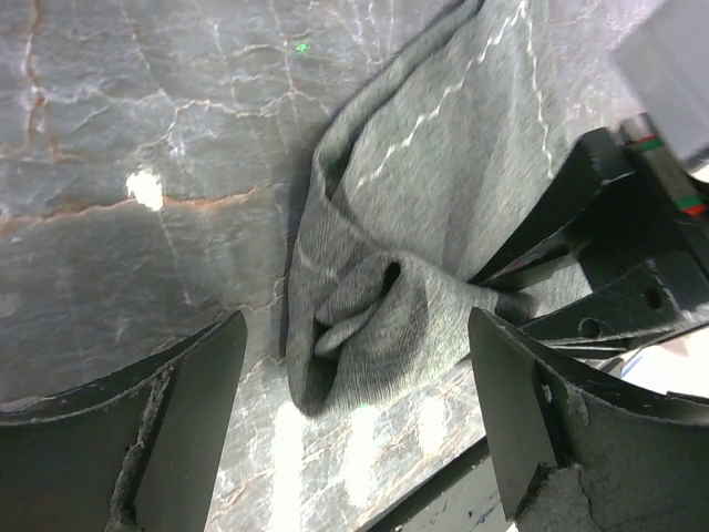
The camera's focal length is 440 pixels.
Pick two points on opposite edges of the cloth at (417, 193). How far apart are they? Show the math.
Real size ≈ 13.1 cm
Opposite edges: (397, 56), (443, 372)
Size in pixels = √((443 − 397)² + (372 − 56)²) = 319 px
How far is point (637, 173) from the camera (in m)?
0.146
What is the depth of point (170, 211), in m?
0.128
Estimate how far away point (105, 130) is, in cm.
11.1
